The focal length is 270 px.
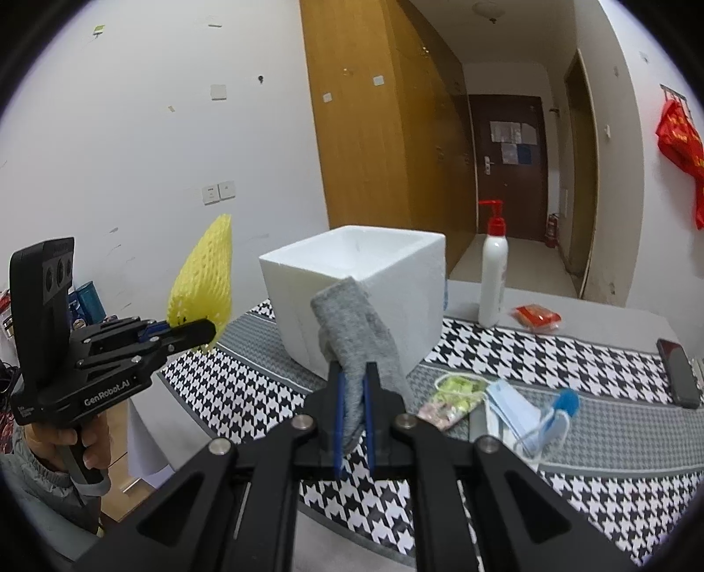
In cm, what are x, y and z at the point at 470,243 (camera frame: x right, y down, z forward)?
(150.0, -70.8, 315.3)

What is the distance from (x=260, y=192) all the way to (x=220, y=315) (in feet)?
4.233

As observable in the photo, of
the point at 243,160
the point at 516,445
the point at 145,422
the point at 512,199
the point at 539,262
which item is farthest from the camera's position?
the point at 512,199

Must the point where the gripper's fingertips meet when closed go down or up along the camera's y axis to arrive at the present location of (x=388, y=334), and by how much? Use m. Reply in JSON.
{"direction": "up", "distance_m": 0.020}

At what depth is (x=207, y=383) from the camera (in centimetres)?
36.2

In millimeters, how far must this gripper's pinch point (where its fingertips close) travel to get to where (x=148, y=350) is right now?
131

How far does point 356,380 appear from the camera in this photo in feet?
0.359

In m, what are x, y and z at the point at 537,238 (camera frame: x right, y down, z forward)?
(2.566, -0.846, 3.038)

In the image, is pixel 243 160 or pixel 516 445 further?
pixel 243 160

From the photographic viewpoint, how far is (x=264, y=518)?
39 mm

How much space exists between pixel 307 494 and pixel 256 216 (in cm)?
132.9

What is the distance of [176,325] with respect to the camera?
0.160 m

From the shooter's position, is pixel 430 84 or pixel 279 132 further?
pixel 430 84

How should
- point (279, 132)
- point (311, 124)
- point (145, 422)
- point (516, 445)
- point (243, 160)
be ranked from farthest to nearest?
point (311, 124)
point (279, 132)
point (243, 160)
point (145, 422)
point (516, 445)

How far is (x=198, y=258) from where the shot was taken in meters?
0.164

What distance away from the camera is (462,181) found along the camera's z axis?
249.9cm

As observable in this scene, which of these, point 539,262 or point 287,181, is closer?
point 287,181

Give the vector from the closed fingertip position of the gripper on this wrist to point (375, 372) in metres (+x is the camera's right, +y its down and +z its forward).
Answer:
(0.008, -0.007, -0.023)

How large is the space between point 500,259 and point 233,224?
1195mm

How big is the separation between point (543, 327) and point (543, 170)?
3587 mm

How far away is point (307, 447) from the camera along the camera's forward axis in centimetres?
6.7

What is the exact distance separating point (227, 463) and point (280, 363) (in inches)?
13.94

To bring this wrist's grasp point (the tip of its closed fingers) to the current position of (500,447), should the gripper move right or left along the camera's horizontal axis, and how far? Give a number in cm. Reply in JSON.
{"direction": "right", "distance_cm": 3.8}

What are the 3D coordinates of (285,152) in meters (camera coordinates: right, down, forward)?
(-0.381, -0.842, 1.341)

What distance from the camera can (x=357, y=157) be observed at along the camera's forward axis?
143.7cm

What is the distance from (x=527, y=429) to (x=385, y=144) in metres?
1.480

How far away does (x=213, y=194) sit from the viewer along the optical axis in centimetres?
105.7
